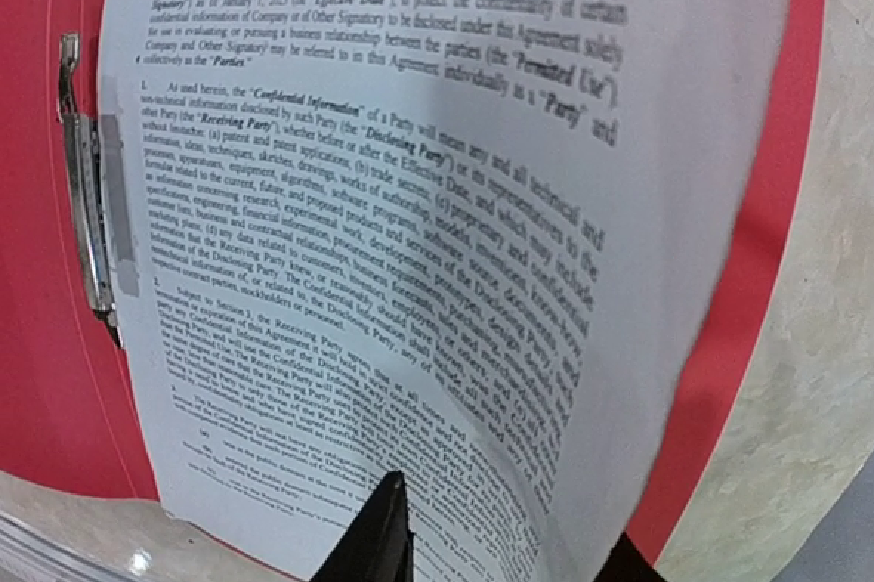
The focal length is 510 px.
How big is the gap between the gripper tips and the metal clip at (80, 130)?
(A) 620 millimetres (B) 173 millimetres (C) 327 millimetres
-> B
